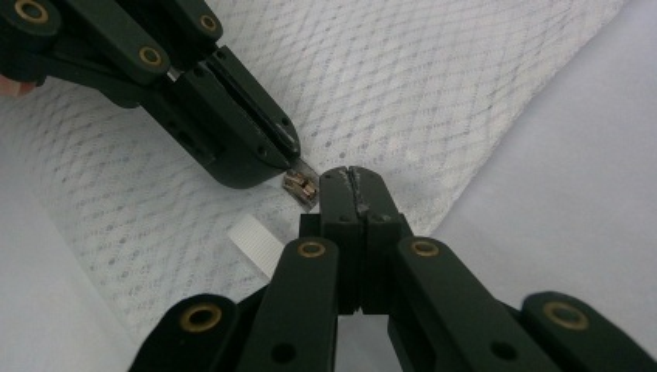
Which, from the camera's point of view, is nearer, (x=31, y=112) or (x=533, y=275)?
(x=533, y=275)

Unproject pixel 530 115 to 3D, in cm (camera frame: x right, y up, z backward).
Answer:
(7.1, 2.5, -11.7)

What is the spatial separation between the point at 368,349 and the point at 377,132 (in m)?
0.07

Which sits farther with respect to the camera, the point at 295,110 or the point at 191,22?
the point at 295,110

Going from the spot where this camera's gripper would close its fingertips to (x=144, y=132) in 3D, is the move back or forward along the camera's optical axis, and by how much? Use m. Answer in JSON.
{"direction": "forward", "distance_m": 0.022}

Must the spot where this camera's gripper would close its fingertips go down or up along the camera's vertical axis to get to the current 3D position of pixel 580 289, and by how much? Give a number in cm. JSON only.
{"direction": "down", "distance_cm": 2.3}

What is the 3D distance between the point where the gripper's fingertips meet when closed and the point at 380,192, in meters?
0.03

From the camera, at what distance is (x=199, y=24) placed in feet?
0.34

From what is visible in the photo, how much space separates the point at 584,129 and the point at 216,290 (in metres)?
0.13

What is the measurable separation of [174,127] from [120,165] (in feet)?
0.18

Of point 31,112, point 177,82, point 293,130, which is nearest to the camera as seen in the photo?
point 177,82

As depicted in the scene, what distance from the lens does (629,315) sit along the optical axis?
9.1cm

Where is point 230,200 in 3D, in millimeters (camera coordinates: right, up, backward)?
(-35, -5, -122)

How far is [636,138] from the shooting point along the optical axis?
109mm

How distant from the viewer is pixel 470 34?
0.13 meters

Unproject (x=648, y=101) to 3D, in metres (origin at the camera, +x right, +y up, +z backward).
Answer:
(0.108, 0.028, -0.112)

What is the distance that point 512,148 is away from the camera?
0.374 ft

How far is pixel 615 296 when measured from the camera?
0.09 metres

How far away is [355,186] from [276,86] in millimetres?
73

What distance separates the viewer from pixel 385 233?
0.232ft

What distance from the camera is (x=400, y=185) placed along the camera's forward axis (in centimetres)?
11.5

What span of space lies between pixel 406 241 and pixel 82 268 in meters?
0.12

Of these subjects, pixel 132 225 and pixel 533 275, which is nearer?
pixel 533 275

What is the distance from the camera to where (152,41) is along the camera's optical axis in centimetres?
8.3

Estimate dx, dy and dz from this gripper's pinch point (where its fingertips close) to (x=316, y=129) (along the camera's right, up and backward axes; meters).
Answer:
(-0.013, 0.028, -0.015)

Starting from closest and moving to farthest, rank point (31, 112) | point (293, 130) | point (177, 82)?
point (177, 82) < point (293, 130) < point (31, 112)

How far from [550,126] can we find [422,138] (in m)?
0.04
